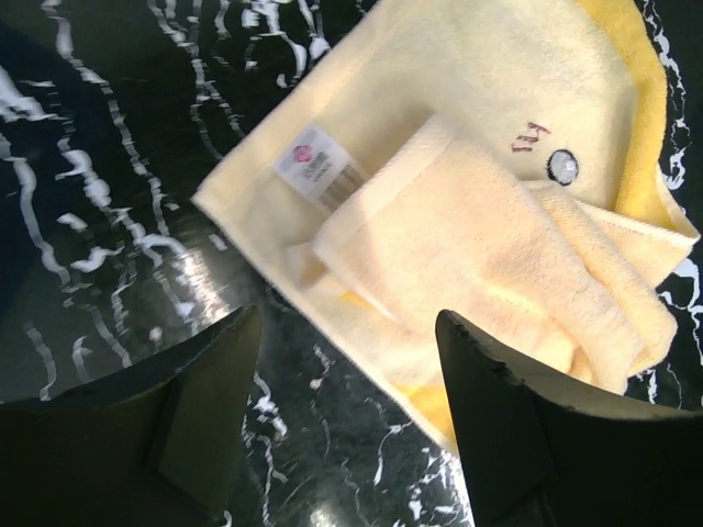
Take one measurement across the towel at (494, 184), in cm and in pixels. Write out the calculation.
Physical span ≈ 24.1 cm
Edge pixels: (345, 38), (665, 351)
Span in the image = √((665 − 345)² + (351 − 38)²) = 448 px
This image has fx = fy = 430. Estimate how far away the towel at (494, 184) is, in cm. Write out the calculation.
Depth = focal length × physical span ÷ span in the image = 430 × 24.1 ÷ 448 = 23.1 cm
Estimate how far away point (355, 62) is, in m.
0.205
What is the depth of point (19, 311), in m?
0.211
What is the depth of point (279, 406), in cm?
24.3
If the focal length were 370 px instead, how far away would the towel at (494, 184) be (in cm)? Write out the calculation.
Depth = focal length × physical span ÷ span in the image = 370 × 24.1 ÷ 448 = 19.9 cm
